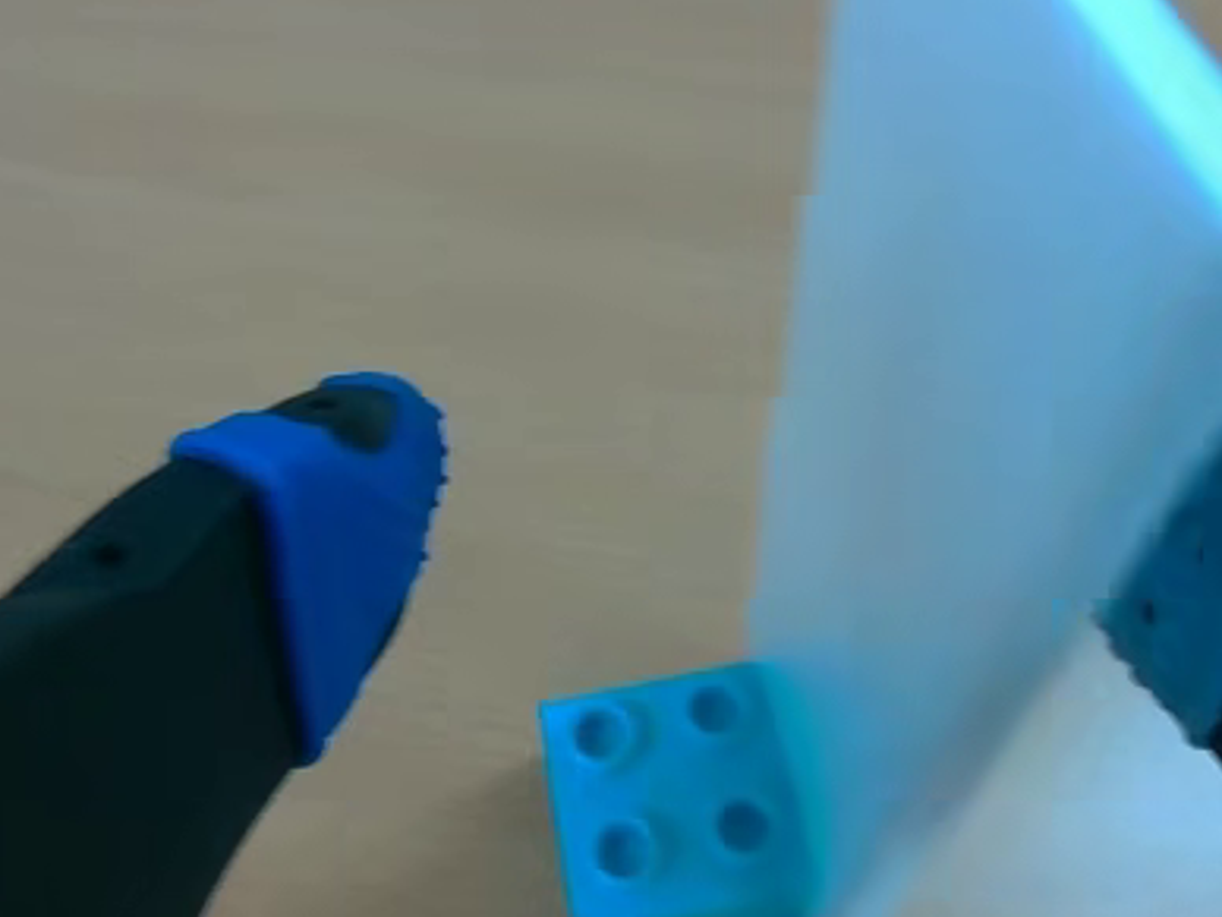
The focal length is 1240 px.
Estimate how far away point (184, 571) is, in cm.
9.3
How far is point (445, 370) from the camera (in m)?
0.23
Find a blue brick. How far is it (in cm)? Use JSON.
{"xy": [672, 801], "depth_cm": 16.1}
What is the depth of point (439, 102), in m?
0.28
